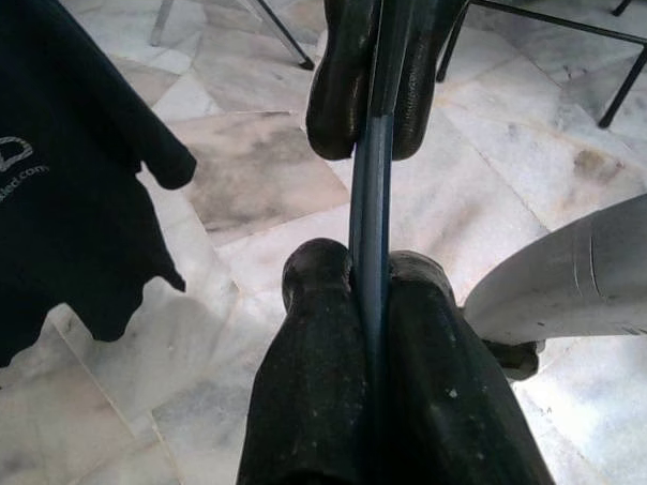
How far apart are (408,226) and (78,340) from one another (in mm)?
693

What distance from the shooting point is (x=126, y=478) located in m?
0.73

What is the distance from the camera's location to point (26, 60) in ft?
1.11

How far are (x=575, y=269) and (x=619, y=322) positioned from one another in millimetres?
52

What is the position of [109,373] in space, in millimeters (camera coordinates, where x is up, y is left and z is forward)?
(-243, 397, 807)

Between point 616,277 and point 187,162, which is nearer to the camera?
point 616,277

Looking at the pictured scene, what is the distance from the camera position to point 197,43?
1.15 meters

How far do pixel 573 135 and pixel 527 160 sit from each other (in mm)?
145

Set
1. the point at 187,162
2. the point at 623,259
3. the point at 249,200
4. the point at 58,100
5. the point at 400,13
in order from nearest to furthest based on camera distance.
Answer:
the point at 400,13
the point at 623,259
the point at 58,100
the point at 187,162
the point at 249,200

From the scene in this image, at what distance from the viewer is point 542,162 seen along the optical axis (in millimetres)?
995

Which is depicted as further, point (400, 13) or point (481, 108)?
point (481, 108)

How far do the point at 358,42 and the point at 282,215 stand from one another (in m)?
0.84

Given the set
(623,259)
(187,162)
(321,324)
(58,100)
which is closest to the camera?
(321,324)

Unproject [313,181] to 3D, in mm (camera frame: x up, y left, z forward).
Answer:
(135, 23, 968)

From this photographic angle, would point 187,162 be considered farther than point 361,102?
Yes

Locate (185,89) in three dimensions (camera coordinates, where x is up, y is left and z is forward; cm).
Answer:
(38.0, 34.2, 108.2)

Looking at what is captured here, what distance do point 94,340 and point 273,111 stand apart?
0.64m

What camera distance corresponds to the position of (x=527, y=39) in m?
1.16

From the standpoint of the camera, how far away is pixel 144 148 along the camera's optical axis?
45.7 centimetres

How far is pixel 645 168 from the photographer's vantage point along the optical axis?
0.99 metres

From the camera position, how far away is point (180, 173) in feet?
1.62

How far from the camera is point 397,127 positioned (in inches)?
4.27

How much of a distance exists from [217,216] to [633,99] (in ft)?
3.45
